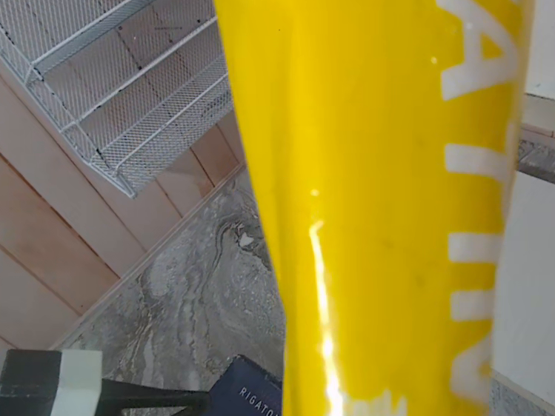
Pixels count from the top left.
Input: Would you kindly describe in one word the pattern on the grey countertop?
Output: Marbled
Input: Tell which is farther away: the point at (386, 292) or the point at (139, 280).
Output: point at (139, 280)
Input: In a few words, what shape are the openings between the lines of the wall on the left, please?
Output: Long, straight-sided panels
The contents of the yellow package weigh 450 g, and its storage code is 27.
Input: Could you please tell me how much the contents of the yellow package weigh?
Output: 450 g
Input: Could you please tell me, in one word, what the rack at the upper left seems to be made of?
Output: Metal
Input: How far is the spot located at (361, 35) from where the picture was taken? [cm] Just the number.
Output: 6.1
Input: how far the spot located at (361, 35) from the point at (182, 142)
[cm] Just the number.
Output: 59.2
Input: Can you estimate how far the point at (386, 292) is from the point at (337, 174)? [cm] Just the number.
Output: 1.5
